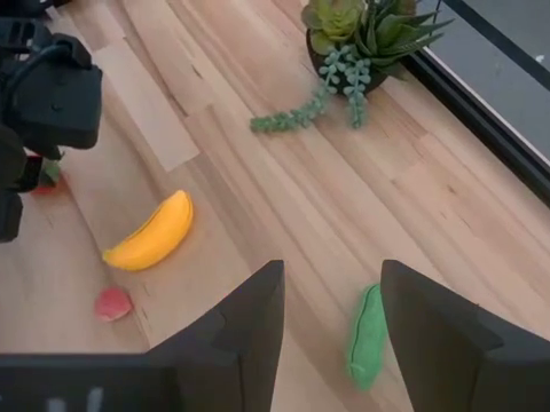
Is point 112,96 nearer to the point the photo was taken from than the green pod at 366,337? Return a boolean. false
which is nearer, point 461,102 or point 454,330 point 454,330
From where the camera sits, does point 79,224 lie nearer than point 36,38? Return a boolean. false
